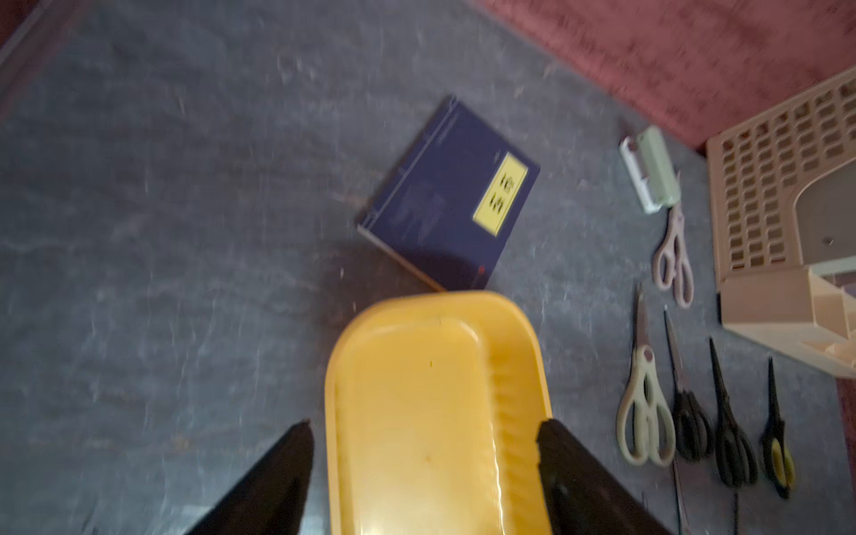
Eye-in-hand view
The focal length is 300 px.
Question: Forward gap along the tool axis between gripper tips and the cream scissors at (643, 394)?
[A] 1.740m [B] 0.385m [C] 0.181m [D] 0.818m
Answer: C

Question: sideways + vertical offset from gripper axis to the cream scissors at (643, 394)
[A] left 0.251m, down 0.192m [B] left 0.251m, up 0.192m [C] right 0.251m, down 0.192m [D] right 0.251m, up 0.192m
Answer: C

